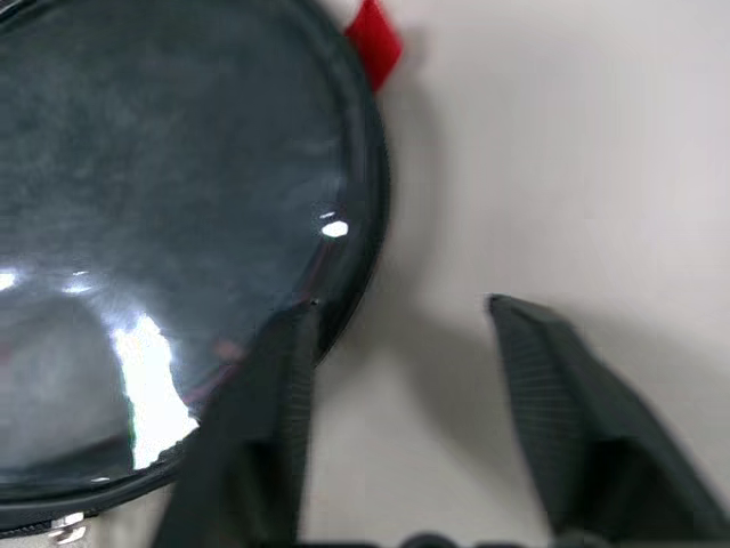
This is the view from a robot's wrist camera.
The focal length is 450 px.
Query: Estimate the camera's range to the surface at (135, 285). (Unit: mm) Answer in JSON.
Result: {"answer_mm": 124}
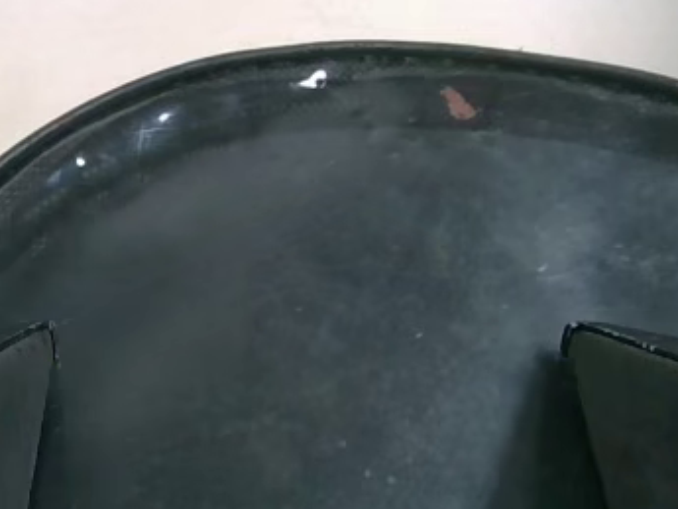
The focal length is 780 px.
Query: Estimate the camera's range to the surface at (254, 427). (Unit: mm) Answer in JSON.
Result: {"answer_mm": 99}
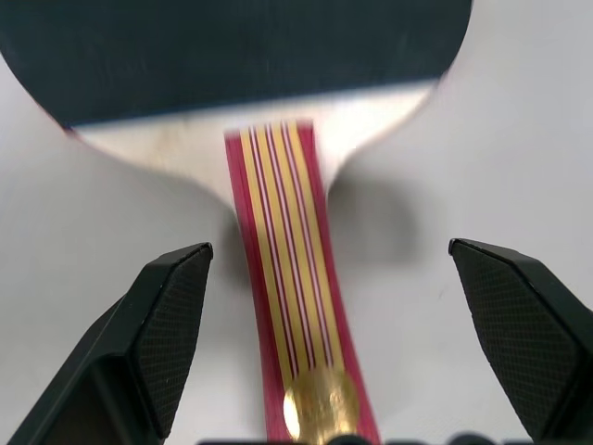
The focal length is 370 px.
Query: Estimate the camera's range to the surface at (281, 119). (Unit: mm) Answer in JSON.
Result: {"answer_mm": 124}
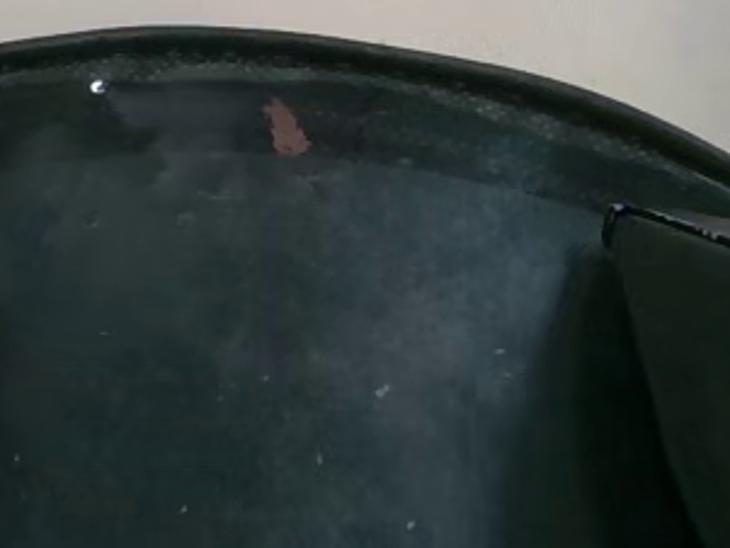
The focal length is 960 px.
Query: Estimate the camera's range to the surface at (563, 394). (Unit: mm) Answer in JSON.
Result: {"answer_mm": 103}
